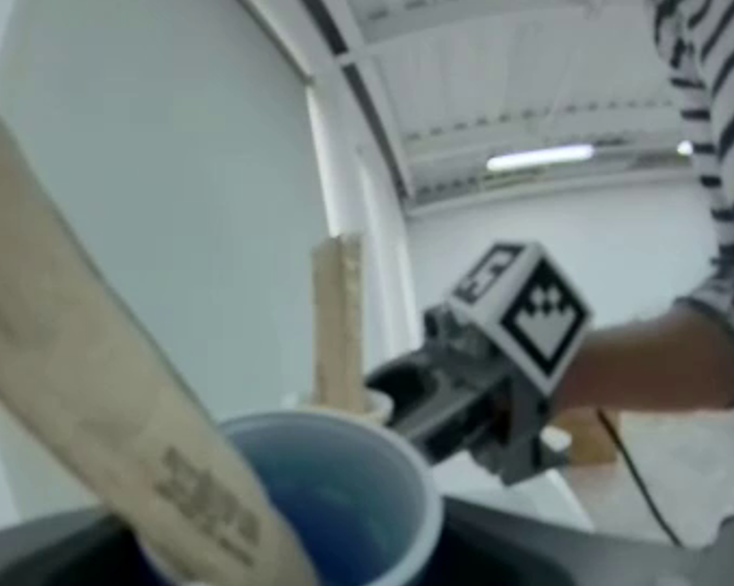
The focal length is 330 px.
distance from camera to the spot at 260,122 (inches)? 41.8 inches or so.
Pick the nearer of the spot at 163,249 and the spot at 306,375. I'd say the spot at 163,249.
depth of the spot at 260,107
(Unit: inches) It's 42.9 inches away.
Tell me: the spot at 401,336 or the spot at 250,215, which is nearer the camera? The spot at 250,215 sits closer.
